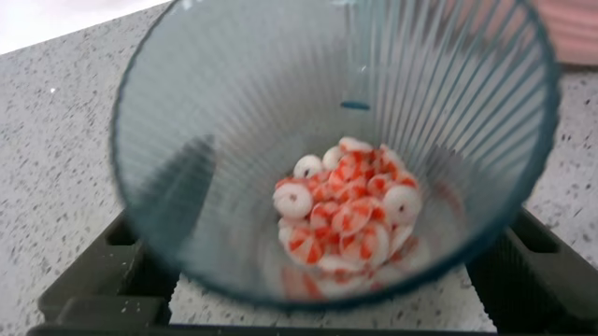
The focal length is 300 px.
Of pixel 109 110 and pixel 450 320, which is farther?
pixel 109 110

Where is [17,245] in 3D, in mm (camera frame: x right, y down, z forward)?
(-180, 51, 195)

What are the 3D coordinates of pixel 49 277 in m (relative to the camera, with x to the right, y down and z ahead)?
(-0.147, 0.067, 0.180)

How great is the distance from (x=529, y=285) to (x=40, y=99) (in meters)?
0.327

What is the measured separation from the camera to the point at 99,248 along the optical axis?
73mm

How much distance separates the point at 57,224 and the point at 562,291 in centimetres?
24.8

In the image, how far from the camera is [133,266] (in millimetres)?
70

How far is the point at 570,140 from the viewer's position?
0.141 metres

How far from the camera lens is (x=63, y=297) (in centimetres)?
6.2

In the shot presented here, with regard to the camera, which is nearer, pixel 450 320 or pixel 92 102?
pixel 450 320

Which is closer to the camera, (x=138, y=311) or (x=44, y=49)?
(x=138, y=311)

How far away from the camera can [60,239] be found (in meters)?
0.189

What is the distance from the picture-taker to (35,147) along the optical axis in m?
0.226

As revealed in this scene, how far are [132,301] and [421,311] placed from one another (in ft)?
0.386

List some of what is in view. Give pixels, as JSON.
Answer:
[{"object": "solid", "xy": [346, 210]}, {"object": "ribbed cup", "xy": [337, 148]}]

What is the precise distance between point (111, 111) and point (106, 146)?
2.9 centimetres

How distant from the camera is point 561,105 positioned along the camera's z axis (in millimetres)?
147

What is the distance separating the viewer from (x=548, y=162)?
0.140 m
